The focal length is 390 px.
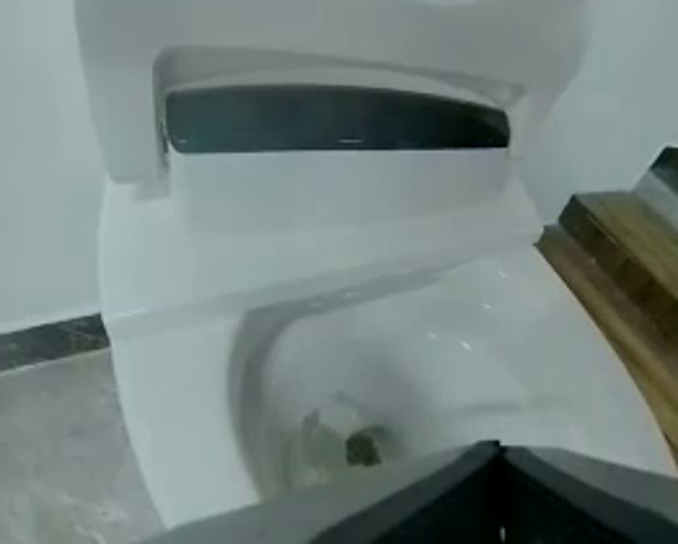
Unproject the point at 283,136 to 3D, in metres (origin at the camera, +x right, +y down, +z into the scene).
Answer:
(-0.040, -0.091, 0.268)

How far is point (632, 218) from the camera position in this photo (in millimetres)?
887

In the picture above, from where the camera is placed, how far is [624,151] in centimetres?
84.8

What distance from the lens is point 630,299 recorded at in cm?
80.4

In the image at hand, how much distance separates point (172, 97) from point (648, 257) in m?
1.036

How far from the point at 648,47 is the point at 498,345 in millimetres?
767

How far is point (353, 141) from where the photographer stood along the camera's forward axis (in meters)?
0.285

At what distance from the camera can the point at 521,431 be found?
0.382 m

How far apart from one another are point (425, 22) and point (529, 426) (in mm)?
403

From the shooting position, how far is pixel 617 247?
82.0 centimetres

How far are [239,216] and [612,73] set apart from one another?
805mm

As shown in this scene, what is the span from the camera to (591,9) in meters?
0.266

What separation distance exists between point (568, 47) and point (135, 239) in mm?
388

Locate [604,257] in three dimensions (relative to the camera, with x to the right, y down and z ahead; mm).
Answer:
(685, -33, 860)

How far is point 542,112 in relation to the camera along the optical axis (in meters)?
0.343

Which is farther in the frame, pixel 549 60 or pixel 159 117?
pixel 549 60

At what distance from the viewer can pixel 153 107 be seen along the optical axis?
0.756ft

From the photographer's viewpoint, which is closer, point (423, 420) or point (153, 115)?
point (153, 115)

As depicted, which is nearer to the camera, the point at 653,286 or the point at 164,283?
the point at 164,283

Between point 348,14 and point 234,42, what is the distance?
2.80 inches

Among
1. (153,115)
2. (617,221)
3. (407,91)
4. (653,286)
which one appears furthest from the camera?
(617,221)

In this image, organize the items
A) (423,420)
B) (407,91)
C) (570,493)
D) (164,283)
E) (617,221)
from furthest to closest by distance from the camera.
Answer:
(617,221)
(423,420)
(407,91)
(164,283)
(570,493)

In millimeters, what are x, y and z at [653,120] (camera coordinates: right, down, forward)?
(828, -428, 782)
